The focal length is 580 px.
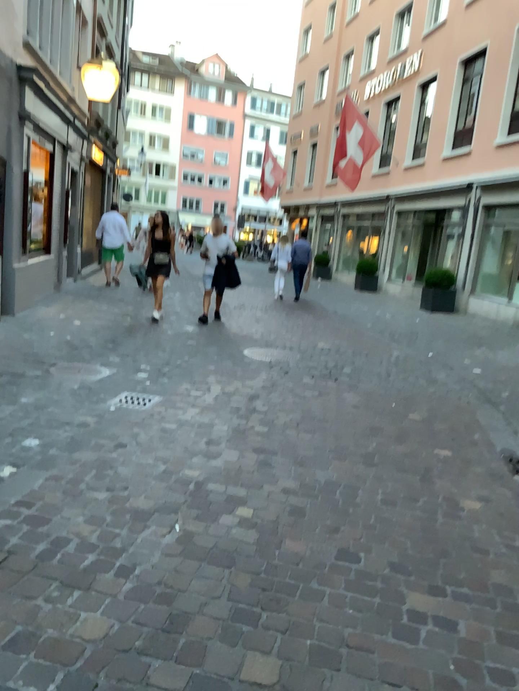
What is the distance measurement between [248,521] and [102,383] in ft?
7.76

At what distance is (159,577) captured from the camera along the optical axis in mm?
2094

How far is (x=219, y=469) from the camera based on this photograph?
3.12m

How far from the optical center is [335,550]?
240 centimetres

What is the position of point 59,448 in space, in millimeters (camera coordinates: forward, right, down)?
(3186, -1101, 610)

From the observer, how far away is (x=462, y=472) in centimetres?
346

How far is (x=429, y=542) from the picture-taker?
2.57m

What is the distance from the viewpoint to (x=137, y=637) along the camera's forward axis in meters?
1.78

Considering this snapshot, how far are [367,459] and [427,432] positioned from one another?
84 cm

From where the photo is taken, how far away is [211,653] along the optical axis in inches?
68.9

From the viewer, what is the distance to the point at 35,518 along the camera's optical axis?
2424 millimetres

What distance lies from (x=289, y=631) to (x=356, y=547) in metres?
0.66

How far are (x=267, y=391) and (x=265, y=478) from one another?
174 cm

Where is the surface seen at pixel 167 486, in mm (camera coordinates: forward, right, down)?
(2854, -450, 734)

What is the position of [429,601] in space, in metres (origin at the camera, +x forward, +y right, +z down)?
(2.12, 0.63, 0.97)

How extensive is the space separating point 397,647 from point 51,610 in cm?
112

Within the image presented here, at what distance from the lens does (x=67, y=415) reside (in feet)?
12.3
